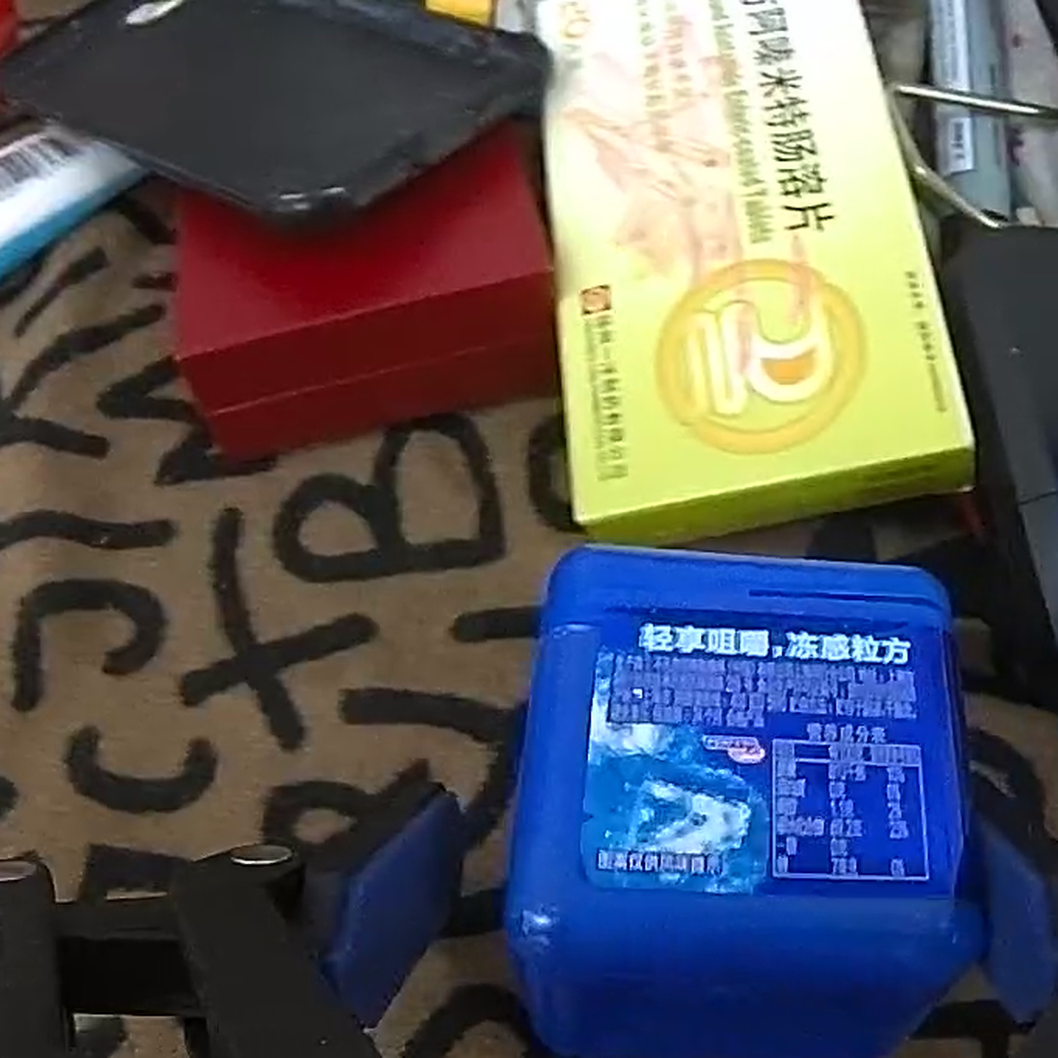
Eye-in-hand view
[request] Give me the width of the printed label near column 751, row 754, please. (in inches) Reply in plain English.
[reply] Something like 1.4 inches.
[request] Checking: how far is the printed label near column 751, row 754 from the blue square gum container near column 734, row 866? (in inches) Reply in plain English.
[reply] Just about 0.5 inches.
